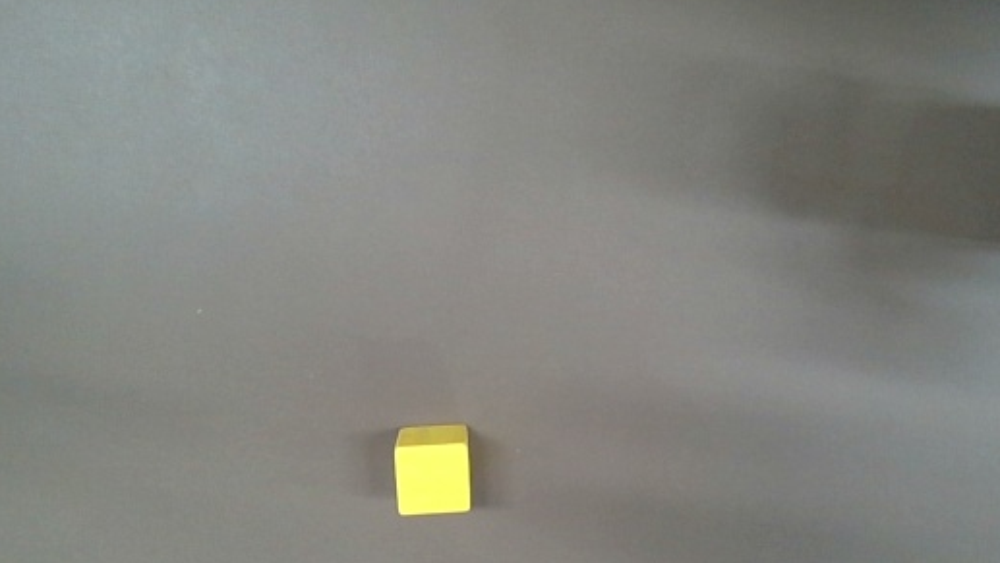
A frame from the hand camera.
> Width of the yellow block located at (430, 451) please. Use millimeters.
Around 49 mm.
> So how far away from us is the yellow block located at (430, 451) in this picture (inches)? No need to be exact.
Around 20 in.
